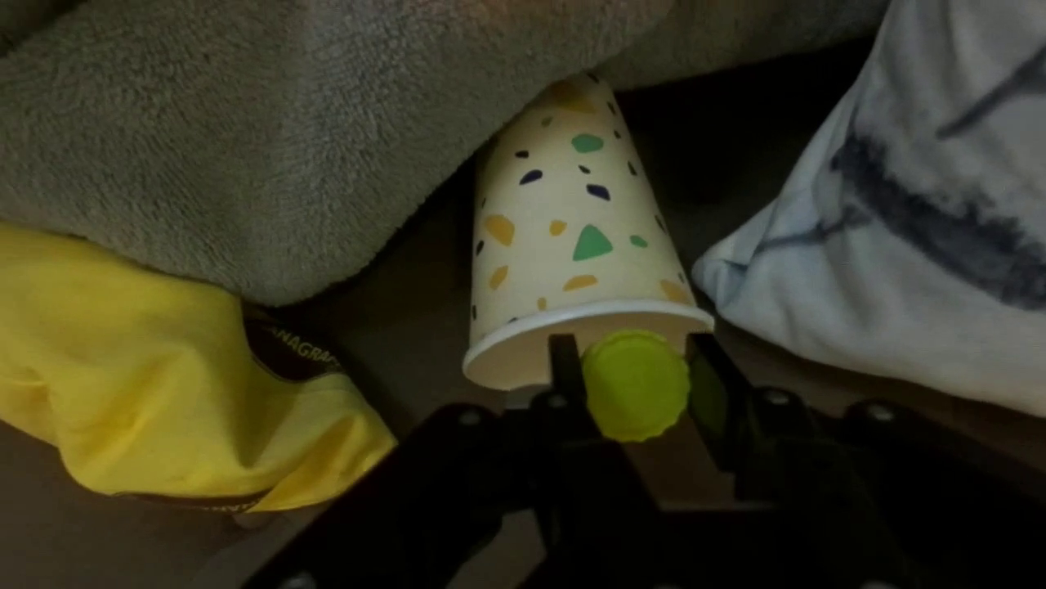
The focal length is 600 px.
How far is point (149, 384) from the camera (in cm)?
18.9
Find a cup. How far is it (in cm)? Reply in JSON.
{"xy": [578, 275], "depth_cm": 19.1}
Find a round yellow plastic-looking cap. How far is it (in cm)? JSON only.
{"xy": [633, 369], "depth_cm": 16.1}
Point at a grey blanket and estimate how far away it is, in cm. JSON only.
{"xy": [238, 132], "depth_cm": 16.8}
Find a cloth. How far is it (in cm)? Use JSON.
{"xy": [198, 410], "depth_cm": 19.1}
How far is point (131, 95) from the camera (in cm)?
15.3
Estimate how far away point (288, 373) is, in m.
0.230
